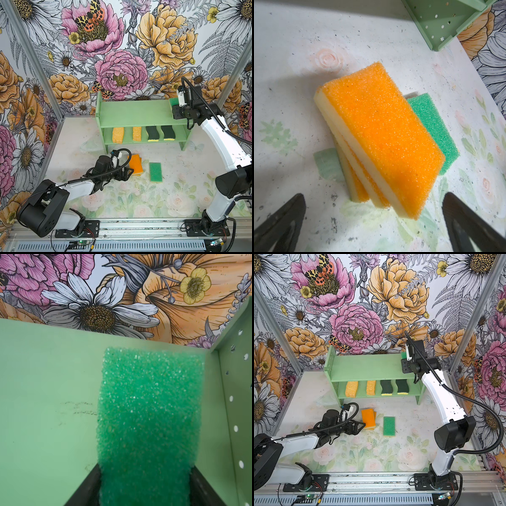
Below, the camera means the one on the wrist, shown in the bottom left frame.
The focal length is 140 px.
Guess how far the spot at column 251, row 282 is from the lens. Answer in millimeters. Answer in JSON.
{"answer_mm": 246}
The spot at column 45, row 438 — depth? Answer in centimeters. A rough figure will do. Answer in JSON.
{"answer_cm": 14}
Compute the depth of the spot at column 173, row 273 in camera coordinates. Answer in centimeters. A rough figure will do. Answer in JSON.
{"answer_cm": 27}
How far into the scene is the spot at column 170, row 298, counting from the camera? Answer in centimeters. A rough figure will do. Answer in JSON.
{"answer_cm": 31}
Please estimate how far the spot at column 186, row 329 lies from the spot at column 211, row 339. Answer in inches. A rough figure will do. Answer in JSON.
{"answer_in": 3}
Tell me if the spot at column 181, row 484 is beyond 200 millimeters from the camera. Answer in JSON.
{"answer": false}
